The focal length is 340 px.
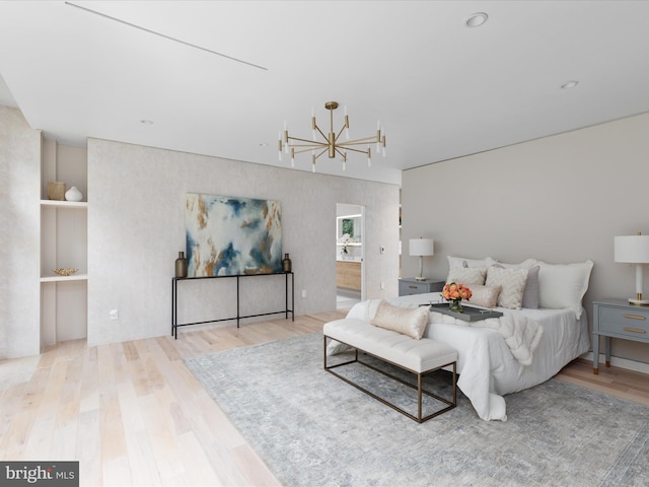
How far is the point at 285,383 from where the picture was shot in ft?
10.0

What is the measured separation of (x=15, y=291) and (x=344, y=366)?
375 centimetres

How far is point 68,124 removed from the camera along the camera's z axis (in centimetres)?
366

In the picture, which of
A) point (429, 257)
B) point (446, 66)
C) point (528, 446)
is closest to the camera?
point (528, 446)

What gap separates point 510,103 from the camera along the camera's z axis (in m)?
3.14

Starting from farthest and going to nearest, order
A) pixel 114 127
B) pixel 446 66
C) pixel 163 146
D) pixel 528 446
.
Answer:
pixel 163 146 → pixel 114 127 → pixel 446 66 → pixel 528 446

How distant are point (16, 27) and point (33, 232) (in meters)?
2.63

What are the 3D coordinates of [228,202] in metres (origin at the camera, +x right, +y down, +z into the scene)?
(-1.43, -0.61, 5.03)

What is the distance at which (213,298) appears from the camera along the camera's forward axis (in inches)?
197

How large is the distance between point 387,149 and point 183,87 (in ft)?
9.01

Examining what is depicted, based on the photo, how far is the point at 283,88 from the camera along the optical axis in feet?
9.19

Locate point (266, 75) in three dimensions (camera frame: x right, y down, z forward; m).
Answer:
(-0.45, -1.28, 2.58)

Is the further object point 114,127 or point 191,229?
point 191,229

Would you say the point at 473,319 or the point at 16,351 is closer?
the point at 473,319

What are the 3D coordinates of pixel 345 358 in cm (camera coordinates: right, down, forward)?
(23, 125, 368)

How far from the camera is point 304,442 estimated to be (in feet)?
7.04

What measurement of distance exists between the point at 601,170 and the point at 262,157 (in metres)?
4.19

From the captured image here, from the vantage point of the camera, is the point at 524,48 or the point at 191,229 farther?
the point at 191,229

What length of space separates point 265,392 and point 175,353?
1580 millimetres

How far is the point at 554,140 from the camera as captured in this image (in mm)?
3984

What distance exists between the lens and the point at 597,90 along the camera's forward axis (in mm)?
2877

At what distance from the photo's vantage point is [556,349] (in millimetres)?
3207

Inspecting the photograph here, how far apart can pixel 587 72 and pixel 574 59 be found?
11.7 inches
